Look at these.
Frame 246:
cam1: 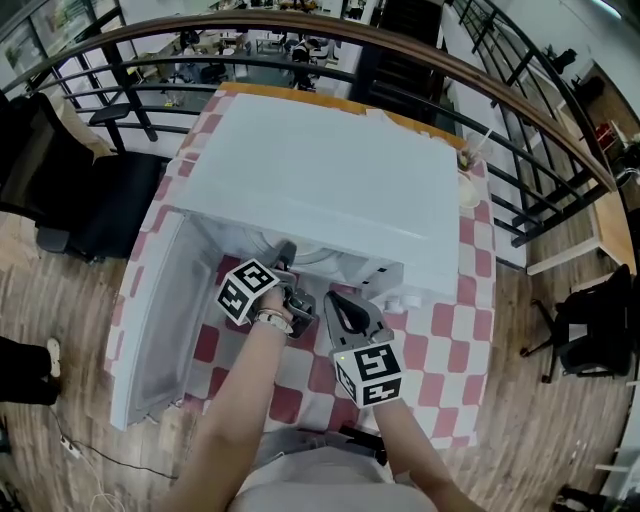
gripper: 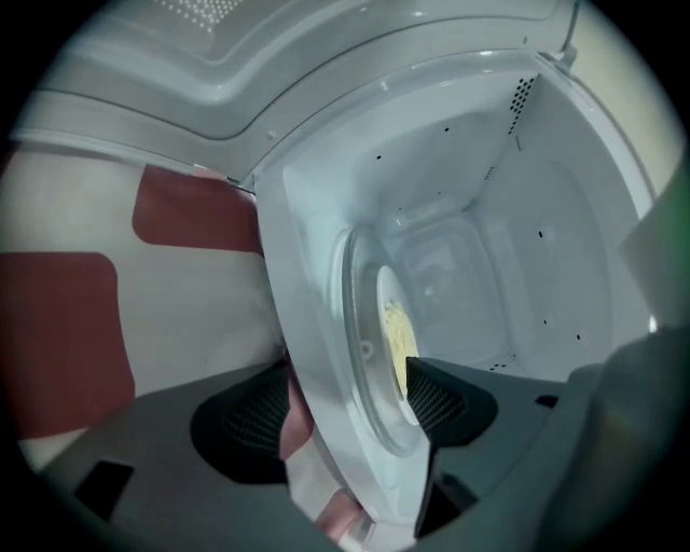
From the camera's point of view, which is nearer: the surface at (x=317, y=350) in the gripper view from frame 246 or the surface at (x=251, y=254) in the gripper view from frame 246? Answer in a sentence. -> The surface at (x=317, y=350) in the gripper view from frame 246 is the nearer one.
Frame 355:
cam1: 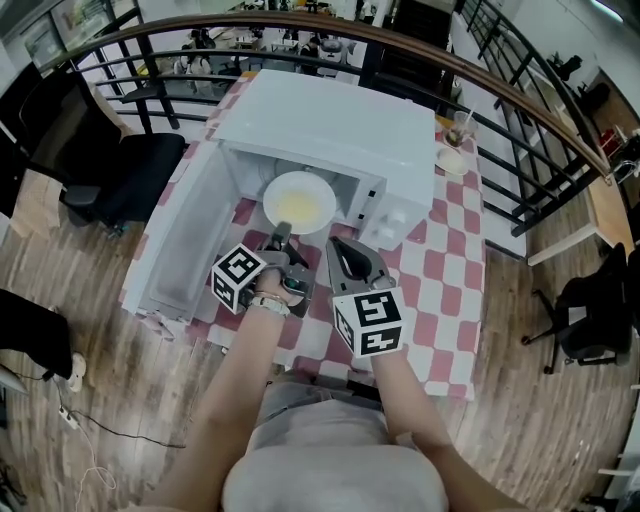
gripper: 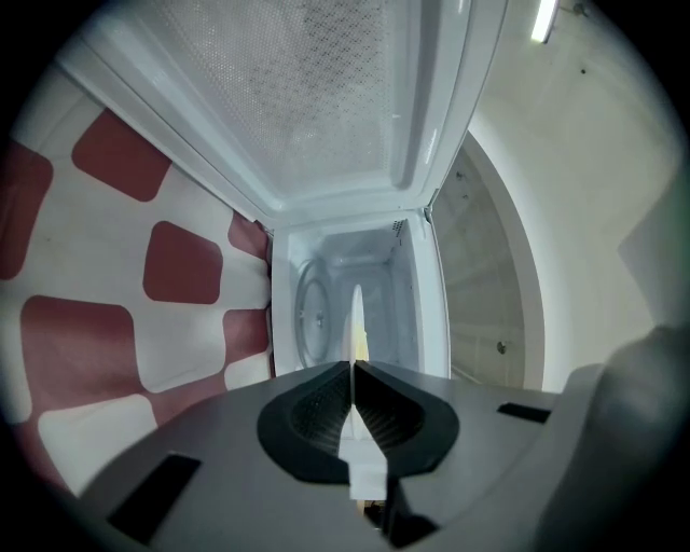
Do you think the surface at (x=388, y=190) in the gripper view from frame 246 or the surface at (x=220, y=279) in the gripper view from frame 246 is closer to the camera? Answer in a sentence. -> It's the surface at (x=220, y=279) in the gripper view from frame 246.
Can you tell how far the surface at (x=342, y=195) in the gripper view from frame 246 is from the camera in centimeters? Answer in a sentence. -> The depth is 13.5 centimeters.
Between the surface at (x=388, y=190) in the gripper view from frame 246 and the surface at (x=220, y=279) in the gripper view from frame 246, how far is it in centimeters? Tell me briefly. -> Around 18.0 centimeters.
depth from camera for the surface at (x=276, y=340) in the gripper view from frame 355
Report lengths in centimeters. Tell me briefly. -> 21.2 centimeters.
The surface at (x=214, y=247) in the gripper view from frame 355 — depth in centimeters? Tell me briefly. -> 14.9 centimeters.
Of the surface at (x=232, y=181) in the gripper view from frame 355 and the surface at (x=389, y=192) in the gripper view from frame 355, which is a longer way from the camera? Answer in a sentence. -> I think the surface at (x=389, y=192) in the gripper view from frame 355.
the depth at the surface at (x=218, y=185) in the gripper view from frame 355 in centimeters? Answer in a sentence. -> I'd estimate 12.7 centimeters.
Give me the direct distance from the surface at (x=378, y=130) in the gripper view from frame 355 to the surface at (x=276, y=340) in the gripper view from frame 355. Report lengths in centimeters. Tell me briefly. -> Around 26.4 centimeters, point to point.
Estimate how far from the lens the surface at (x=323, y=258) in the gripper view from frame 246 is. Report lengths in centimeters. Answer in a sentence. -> Its depth is about 9.7 centimeters.
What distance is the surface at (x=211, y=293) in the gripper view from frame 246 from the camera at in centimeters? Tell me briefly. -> Somewhere near 7.3 centimeters.
